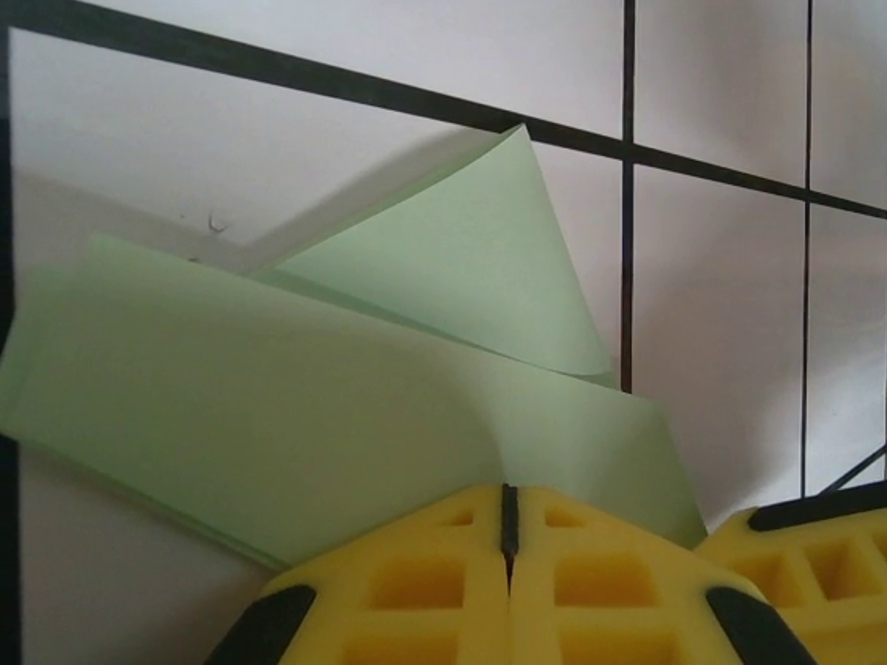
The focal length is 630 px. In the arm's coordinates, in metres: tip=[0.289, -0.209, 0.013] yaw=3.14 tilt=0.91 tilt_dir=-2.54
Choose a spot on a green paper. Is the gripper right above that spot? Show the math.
Green paper: pixel (289, 421)
Where the gripper would land: (483, 508)
Error right in the image ≈ -0.033 m
Error up in the image ≈ 0.019 m
Image right, in the arm's axes = (cos(yaw), sin(yaw)) = (cos(3.14), sin(3.14)) = (-1.000, 0.002)
Image up, in the arm's axes = (-sin(yaw), cos(yaw)) = (-0.002, -1.000)
Move = error right · image right + error up · image up = -0.033 · (-1.000, 0.002) + 0.019 · (-0.002, -1.000) = (0.033, -0.019) m
Goal = tip + move = (0.289, -0.209) + (0.033, -0.019) = (0.322, -0.228) m
Distance to move = √(0.033² + (-0.019)²) = 0.038 m
Lined up (within 0.02 m)? 0.038 ≥ 0.02, so no
